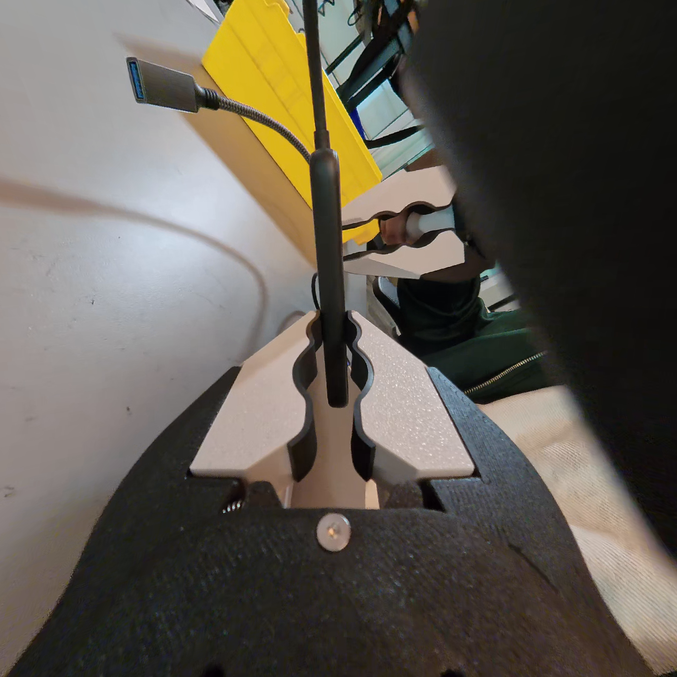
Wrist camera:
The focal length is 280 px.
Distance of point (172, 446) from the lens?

Approximately 2.7 inches

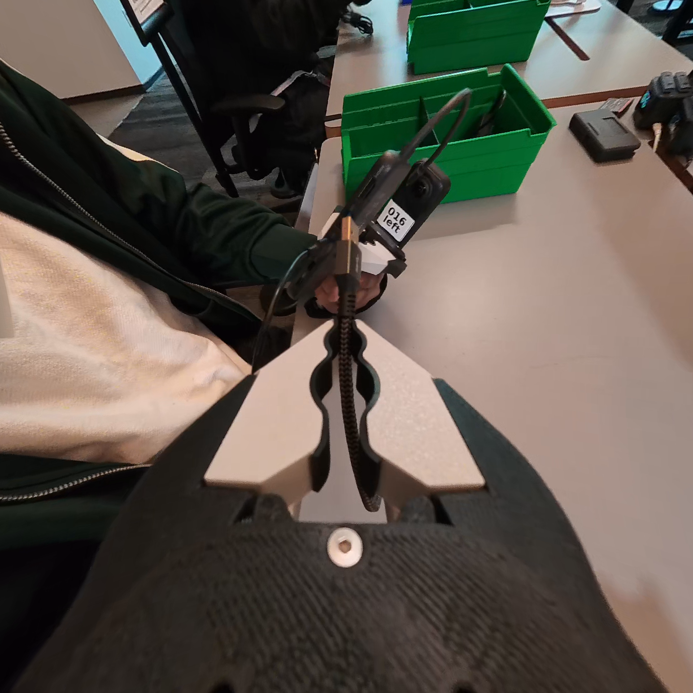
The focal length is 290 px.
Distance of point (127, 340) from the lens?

Approximately 11.4 inches

